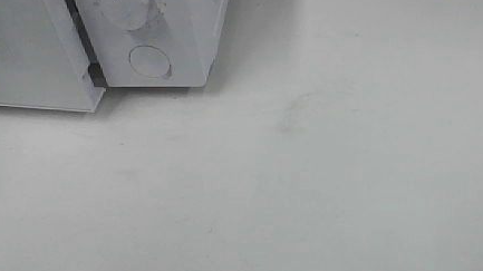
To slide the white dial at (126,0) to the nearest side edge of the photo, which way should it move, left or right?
Left.
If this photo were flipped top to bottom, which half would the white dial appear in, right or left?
Left.
